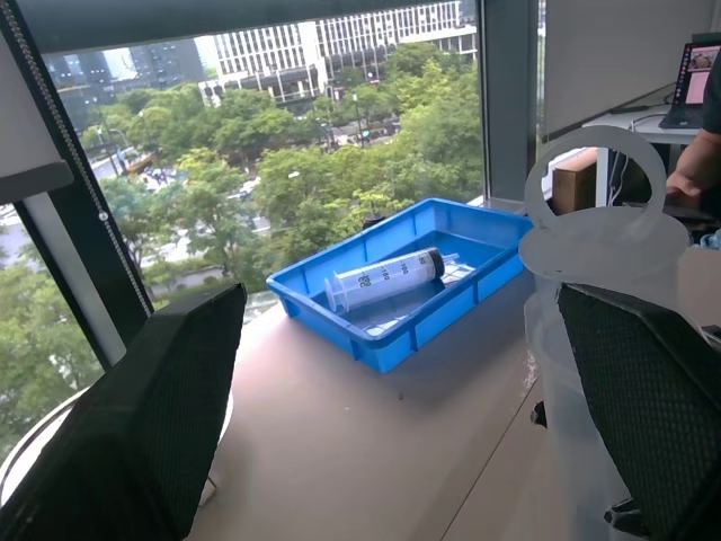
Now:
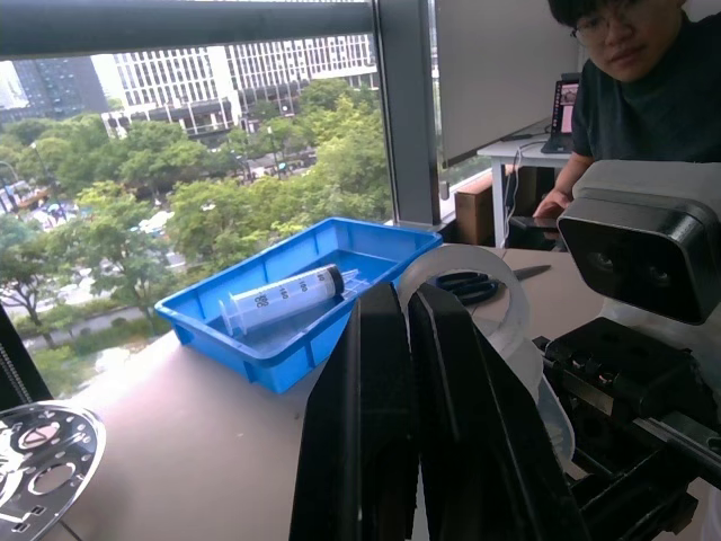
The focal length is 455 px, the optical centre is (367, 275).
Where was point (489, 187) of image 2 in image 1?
[593, 164]
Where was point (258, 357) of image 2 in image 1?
[366, 338]
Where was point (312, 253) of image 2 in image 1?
[410, 233]
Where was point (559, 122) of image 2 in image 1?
[684, 92]
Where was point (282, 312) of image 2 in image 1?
[382, 292]
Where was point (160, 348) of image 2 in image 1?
[269, 319]
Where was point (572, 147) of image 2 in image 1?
[700, 122]
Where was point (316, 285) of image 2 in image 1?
[416, 268]
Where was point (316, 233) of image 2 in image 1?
[414, 214]
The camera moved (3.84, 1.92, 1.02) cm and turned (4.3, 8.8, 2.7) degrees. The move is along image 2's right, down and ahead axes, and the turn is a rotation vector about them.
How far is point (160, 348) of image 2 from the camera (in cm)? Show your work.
Match in image 1: (269, 319)
Lens distortion: small
Without the rotation = (269, 319) rotated by (-4.3, -8.8, -2.7) degrees = (194, 363)
Disparity in x = 194 - 160 = 34 px
Pixels from centre = 194 - 367 = -173 px
Depth = (focal length · move right - pixels from centre · move ahead) / disparity = (455 · 3.84 - (-173) · 1.02) / 34 = (1747.2 - (-176.46)) / 34 = 1923.66 / 34 = 56.6 cm
